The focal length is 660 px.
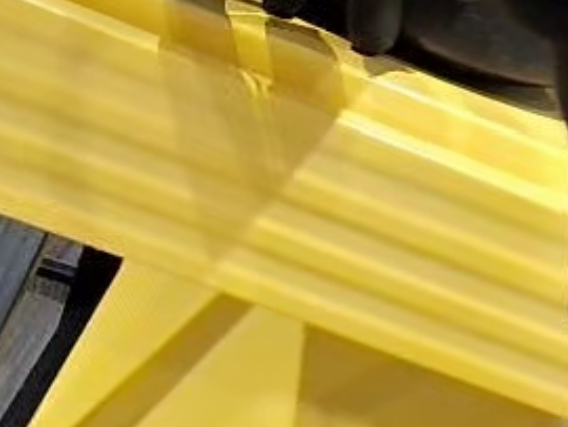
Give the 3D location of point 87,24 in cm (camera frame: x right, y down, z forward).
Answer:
(-3.6, -3.4, 11.8)

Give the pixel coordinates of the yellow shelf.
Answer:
(251, 165)

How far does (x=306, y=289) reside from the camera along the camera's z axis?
0.439ft

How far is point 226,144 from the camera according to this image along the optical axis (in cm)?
12.4

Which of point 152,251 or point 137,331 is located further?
point 137,331

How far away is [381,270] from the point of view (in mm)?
130

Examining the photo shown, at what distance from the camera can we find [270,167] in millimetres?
125

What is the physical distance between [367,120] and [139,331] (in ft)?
1.312

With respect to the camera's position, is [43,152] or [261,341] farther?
[261,341]

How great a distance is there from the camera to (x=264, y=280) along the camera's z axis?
0.134 metres

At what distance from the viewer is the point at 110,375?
0.452 metres

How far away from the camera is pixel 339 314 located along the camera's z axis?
135 millimetres

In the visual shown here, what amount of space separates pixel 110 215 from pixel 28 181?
0.017 m

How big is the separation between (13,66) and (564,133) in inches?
4.34

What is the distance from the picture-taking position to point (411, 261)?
0.129 metres

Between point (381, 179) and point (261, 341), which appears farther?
point (261, 341)

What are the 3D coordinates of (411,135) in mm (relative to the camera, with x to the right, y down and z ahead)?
(24, -15, 123)
